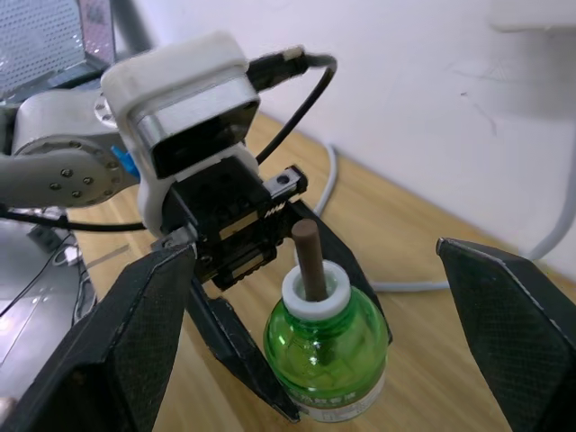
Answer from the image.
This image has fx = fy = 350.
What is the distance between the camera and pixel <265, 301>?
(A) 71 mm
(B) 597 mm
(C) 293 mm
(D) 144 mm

C

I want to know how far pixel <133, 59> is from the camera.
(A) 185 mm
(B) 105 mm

B

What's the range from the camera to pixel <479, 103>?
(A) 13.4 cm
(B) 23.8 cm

B

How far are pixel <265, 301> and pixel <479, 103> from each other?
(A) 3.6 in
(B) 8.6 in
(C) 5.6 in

B

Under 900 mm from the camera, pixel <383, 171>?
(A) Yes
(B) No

A

